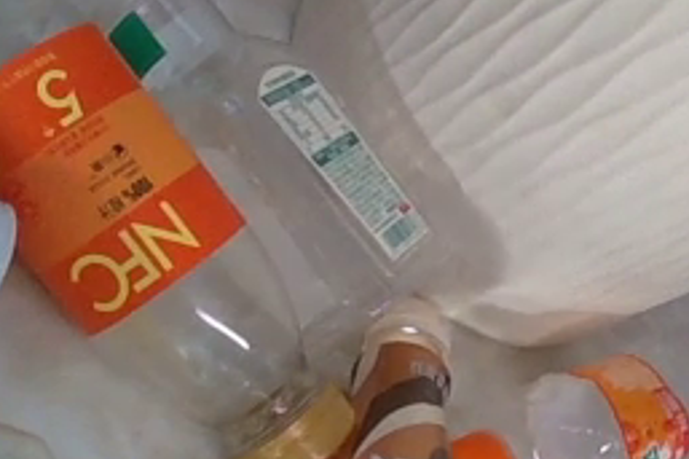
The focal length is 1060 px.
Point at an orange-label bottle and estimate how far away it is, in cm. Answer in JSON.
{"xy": [54, 135], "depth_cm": 29.0}
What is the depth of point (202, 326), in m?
0.311
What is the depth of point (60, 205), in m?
0.292
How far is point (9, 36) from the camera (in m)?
0.362
